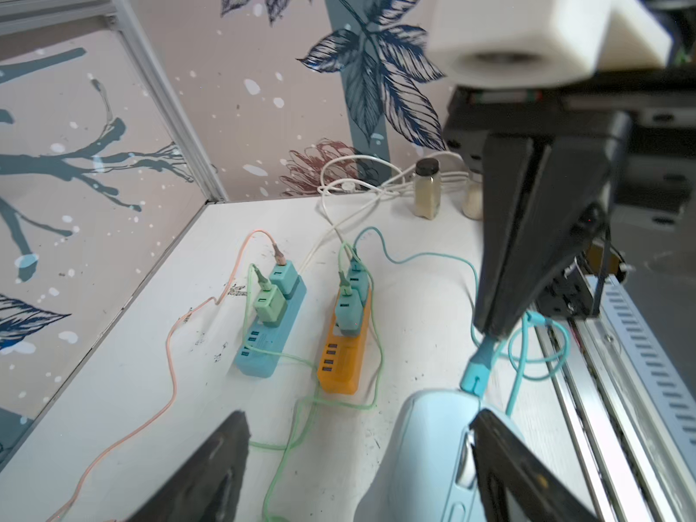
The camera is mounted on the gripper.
Q1. Is point (368,35) or point (681,441) the nearer one? Reply in plain English.
A1. It looks like point (681,441) is nearer.

Q2. If I drew a straight line from point (368,35) to point (21,219), how long would it be? Reply in plain English.
A2. Around 0.65 m, point to point.

Q3. depth from camera for point (679,458)
Reply in plain English.
A3. About 0.28 m from the camera.

Q4. Any idea how far point (681,441) is from point (142,73)? Reply in plain English.
A4. I get 1.03 m.

Q5. So which is further, point (244,316) or point (332,421)? Reply in plain English.
A5. Point (244,316) lies farther out.

Q6. Range to point (21,219)? Reply in plain English.
A6. That's 0.48 m.

Q7. Compute the depth of point (142,73) in camera coordinates. Reply in plain English.
A7. Depth: 0.65 m.

